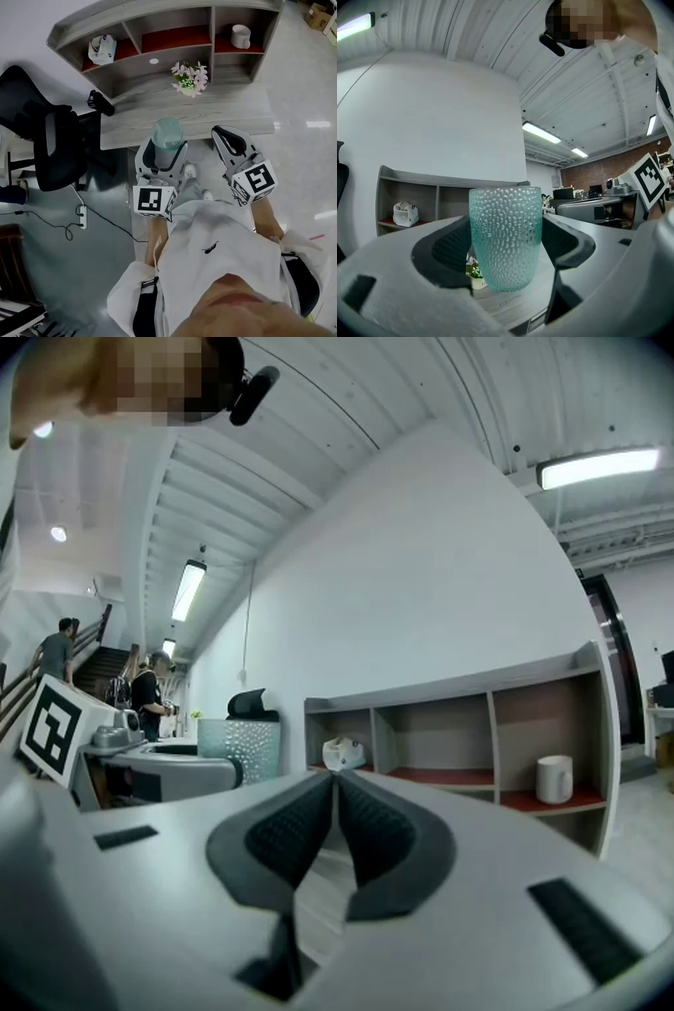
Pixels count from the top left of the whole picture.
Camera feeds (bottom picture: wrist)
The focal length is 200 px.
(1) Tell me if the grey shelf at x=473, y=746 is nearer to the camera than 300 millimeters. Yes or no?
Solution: no
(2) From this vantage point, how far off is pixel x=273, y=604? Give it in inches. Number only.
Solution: 54
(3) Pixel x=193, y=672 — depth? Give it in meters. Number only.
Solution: 3.38
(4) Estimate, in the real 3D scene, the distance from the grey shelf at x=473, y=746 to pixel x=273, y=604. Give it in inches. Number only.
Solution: 57
